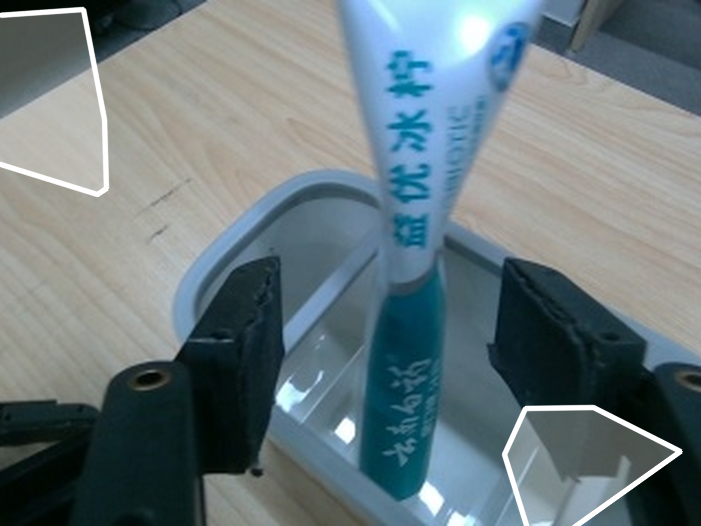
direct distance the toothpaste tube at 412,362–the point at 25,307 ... 243mm
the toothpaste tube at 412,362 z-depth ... 108mm
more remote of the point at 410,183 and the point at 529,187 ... The point at 529,187
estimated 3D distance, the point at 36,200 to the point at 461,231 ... 280mm
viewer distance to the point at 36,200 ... 297mm
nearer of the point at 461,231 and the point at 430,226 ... The point at 430,226
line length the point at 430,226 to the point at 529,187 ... 232mm
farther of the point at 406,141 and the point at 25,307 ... The point at 25,307
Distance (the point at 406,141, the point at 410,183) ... 7mm
